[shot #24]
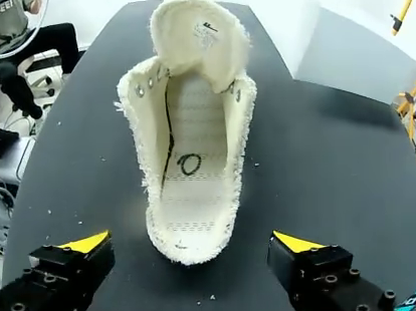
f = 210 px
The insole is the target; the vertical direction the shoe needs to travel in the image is down.
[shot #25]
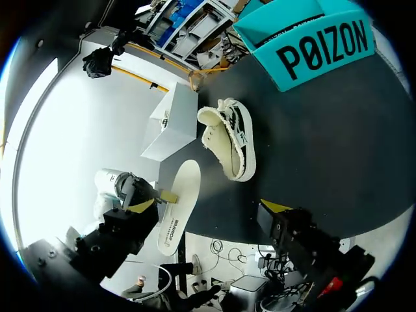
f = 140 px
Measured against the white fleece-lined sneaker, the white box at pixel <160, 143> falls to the left in the image.
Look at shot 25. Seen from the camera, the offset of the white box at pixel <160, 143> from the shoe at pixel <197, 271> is 7.7 cm to the left, 153.4 cm up and 65.8 cm back.
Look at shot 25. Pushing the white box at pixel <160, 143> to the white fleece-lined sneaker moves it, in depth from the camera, closer
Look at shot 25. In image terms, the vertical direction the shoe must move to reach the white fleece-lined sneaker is up.
